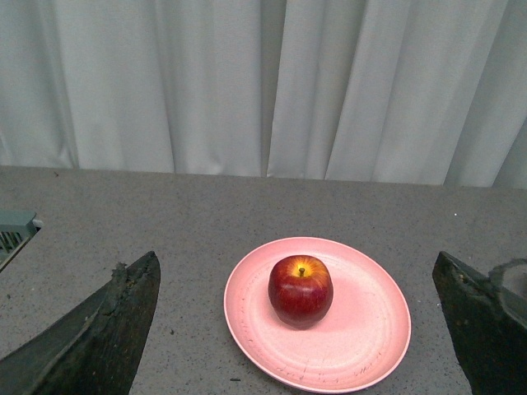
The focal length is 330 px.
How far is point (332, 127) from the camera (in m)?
0.66
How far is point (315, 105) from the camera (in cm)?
63.7
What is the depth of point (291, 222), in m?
0.59
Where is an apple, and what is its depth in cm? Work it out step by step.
Pixel: (300, 285)
Opposite edges: (285, 258), (316, 321)
Size in pixels = √((316 - 285)² + (321 - 258)²) = 70 px
Actual size ≈ 8.1 cm
Distance from the camera = focal length × actual size / size in pixels = 330 × 8.1 / 70 = 38.2 cm
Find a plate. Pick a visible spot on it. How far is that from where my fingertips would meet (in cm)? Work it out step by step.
Where the fingertips would meet: at (296, 262), depth ≈ 10.2 cm
Plate: at (356, 346), depth ≈ 38.2 cm
Forward = object depth - fingertip depth = 38.2 - 10.2 = 28.0 cm
Right of the fingertips ≈ 9.9 cm
Down from the fingertips ≈ 15.0 cm
Distance = √(forward² + right² + down²) = √(28.0² + 9.9² + 15.0²) = 33.3 cm
